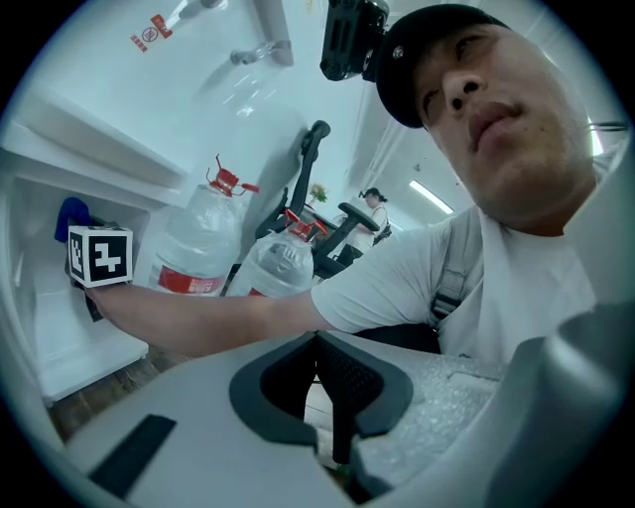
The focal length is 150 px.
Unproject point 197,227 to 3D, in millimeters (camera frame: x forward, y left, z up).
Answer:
(292, 274, 57)

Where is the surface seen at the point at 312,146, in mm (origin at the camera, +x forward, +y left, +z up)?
(686, 22, 554)

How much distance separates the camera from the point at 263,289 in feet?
1.484

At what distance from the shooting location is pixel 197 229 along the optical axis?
29.2 cm

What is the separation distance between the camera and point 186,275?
0.288 meters

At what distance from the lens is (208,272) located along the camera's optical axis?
0.335 metres

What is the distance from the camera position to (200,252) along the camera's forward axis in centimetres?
30.6

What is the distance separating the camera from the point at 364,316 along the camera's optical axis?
211mm

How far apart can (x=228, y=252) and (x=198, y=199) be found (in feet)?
0.509

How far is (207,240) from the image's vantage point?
1.032ft

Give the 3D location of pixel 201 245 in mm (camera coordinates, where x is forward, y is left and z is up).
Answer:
(305, 271, 16)

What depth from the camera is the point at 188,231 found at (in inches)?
10.90

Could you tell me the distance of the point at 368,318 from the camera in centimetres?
21.1
